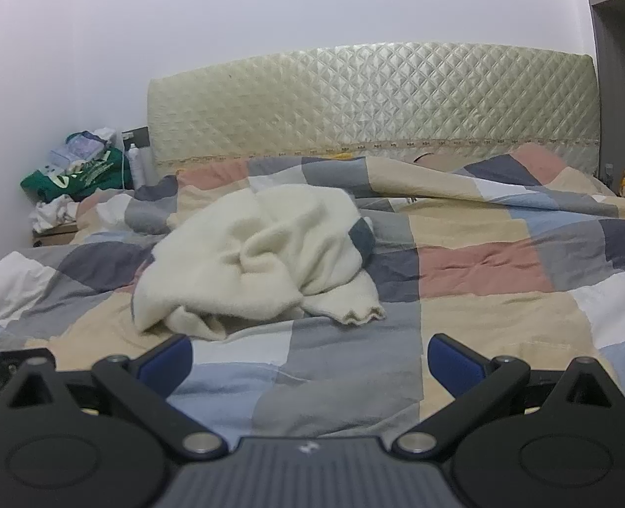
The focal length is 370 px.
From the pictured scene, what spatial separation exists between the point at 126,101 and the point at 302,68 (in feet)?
2.84

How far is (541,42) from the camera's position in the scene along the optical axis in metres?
1.11

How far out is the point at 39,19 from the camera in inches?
42.19

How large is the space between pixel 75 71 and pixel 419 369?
6.538 feet

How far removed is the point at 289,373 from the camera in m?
0.40

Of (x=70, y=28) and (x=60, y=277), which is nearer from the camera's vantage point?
(x=60, y=277)

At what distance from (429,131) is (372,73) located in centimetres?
29.3

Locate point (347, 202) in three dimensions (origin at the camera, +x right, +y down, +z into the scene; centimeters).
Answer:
(6.6, -9.8, 69.5)

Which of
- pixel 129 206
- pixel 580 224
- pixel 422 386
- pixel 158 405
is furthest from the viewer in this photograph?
pixel 129 206

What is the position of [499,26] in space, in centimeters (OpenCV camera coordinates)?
(74.9, -90.9, 112.0)

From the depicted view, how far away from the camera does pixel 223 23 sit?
4.194 ft

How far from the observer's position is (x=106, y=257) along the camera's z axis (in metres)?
0.72

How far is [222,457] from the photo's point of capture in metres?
0.06

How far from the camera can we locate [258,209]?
630mm

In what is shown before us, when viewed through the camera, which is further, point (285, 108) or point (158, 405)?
point (285, 108)

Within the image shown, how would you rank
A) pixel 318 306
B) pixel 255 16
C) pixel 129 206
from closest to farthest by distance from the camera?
pixel 318 306 < pixel 129 206 < pixel 255 16

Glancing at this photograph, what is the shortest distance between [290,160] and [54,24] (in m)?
1.49

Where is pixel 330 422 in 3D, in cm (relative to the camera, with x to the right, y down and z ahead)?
(1.7, 15.9, 32.0)

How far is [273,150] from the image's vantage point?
1339 millimetres

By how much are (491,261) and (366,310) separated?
315 millimetres

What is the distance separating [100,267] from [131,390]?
75.3 cm

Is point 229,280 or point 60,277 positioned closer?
point 229,280

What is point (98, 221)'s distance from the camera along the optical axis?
1.08m
